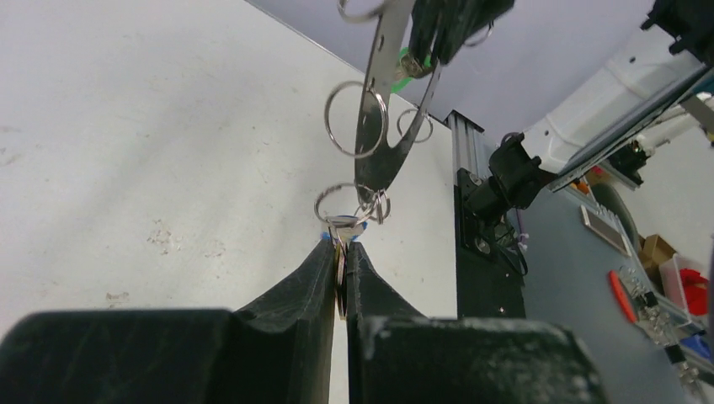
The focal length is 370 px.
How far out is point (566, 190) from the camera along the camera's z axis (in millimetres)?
929

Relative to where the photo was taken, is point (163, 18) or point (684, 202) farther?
point (684, 202)

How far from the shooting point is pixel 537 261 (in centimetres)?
64.8

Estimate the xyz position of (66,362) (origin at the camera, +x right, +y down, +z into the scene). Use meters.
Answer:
(-0.024, 0.013, 0.030)

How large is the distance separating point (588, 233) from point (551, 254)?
0.221 m

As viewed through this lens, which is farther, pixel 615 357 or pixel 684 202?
pixel 684 202

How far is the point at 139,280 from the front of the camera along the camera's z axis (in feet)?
0.998

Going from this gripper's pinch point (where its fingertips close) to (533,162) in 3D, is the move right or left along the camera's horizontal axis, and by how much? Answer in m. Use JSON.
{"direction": "right", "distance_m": 0.256}

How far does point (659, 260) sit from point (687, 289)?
188 millimetres

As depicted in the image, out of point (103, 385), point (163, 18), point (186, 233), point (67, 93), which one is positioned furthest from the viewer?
point (163, 18)

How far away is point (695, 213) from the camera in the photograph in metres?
2.304

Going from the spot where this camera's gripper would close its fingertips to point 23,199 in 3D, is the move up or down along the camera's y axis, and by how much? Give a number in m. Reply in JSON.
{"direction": "up", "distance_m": 0.022}

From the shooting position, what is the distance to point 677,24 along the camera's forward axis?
0.392 meters

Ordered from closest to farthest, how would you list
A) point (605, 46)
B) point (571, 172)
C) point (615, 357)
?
point (615, 357), point (605, 46), point (571, 172)

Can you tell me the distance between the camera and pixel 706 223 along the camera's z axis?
227.6 cm

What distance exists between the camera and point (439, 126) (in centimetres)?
77.1

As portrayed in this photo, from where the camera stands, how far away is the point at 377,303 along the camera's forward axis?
8.2 centimetres

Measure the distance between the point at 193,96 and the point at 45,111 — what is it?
154mm

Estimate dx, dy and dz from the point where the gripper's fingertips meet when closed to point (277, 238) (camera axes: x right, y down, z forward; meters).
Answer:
(-0.080, 0.018, 0.250)

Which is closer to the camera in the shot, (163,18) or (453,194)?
(163,18)

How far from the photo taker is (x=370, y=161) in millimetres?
150

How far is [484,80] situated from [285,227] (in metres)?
0.594

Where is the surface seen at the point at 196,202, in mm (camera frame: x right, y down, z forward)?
(-163, -4, 375)

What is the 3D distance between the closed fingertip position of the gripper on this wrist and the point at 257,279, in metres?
0.235

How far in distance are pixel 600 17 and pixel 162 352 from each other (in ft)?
2.838

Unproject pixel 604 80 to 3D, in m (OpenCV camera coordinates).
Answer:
(0.308, -0.156, 0.445)

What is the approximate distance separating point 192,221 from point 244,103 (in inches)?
8.37
